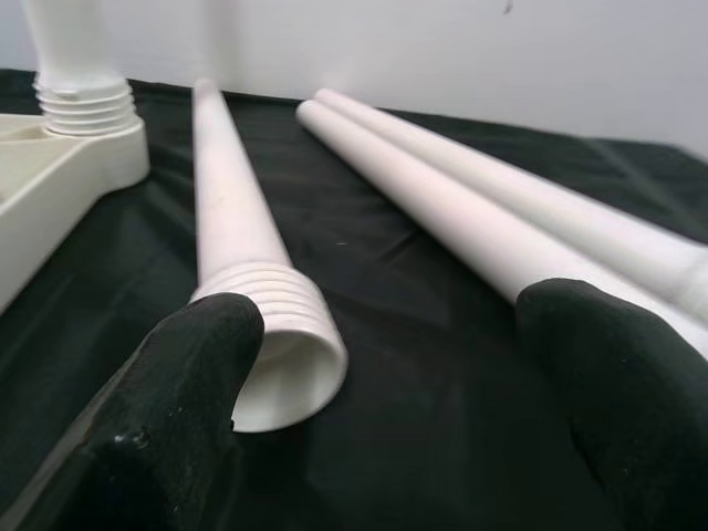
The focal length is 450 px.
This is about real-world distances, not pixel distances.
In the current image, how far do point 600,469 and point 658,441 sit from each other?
1.7 cm

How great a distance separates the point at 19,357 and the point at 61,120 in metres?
0.155

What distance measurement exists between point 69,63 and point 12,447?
0.209m

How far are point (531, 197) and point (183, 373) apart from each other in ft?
0.751

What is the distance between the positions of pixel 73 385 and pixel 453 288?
177 mm

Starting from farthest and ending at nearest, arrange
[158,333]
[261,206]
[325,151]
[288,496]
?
[325,151] → [261,206] → [288,496] → [158,333]

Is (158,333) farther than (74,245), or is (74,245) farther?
(74,245)

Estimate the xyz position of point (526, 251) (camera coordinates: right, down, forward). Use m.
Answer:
(0.075, -0.004, 0.196)

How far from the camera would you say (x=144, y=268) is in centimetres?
23.0

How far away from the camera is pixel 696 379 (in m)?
0.062

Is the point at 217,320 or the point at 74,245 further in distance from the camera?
the point at 74,245

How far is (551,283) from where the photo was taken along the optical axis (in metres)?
0.096

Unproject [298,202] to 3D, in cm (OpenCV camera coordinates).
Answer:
(-3.9, -4.0, 30.5)

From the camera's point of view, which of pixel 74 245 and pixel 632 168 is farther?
pixel 632 168

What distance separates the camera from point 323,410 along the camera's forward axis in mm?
158

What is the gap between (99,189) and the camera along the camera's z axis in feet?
0.915

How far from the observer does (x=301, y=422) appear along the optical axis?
0.497 feet

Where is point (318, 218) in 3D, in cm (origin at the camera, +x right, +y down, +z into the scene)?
(-2.4, -2.7, 28.7)

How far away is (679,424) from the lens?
0.059 metres

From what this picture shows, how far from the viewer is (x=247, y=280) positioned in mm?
148

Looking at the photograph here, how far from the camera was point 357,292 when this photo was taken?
225 mm

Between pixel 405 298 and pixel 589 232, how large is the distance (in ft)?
0.319

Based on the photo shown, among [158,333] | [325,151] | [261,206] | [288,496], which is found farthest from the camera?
[325,151]
